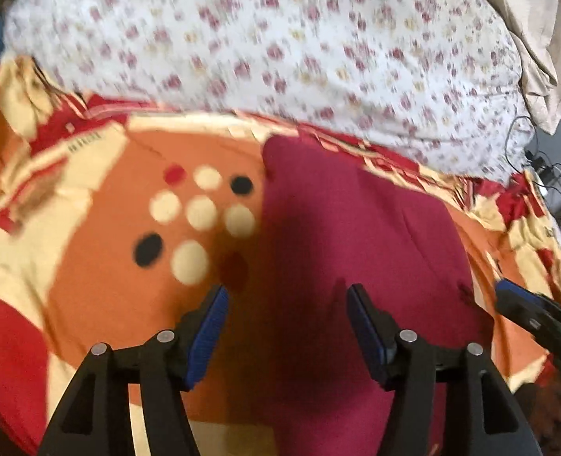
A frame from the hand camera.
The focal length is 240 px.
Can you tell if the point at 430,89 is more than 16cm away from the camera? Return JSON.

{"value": true}

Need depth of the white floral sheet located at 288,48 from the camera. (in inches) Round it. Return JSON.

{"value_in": 12}

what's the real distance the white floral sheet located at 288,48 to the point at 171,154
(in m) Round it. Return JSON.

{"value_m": 0.25}

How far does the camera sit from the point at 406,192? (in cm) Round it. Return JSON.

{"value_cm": 21}

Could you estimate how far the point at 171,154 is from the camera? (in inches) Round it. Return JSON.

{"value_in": 10}

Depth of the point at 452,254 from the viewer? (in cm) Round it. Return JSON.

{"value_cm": 18}

